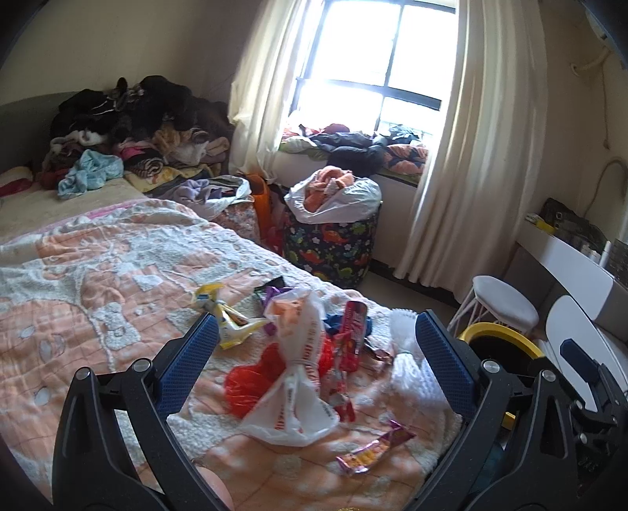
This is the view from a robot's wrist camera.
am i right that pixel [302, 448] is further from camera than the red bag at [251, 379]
No

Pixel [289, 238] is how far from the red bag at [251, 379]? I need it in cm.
114.8 cm

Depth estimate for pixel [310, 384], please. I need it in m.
0.191 m

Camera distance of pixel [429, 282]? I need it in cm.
134.1 cm

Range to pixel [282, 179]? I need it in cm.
177.2 cm

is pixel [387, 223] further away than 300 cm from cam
No

